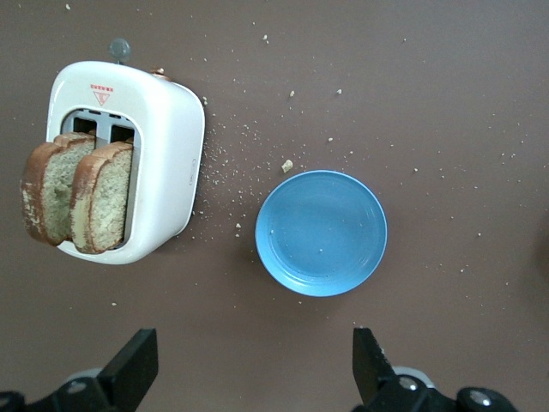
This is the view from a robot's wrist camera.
### Would the toast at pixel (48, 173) appear on the left or right if this photo were shown mirrored?
right

### Which of the toast or the toaster has the larger y coordinate if y increases upward in the image?
the toaster

